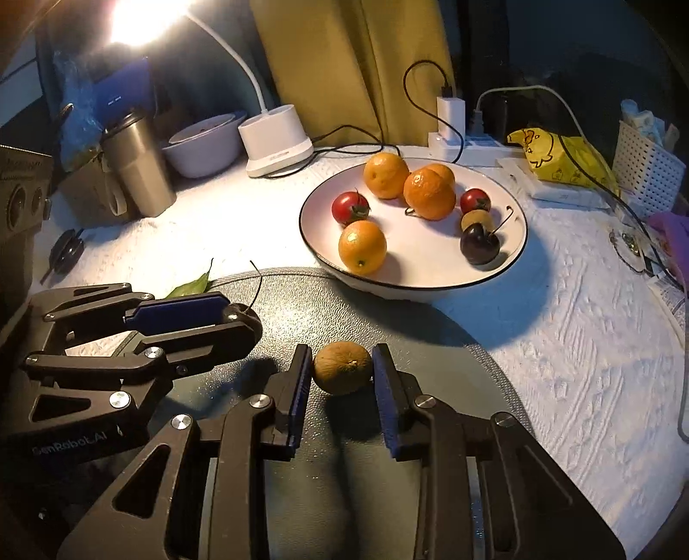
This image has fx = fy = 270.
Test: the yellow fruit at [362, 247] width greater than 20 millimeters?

Yes.

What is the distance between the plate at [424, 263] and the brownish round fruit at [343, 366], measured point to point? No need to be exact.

103 millimeters.

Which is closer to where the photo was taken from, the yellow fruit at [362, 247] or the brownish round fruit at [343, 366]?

The brownish round fruit.

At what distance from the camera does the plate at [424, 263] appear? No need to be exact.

180 millimeters.

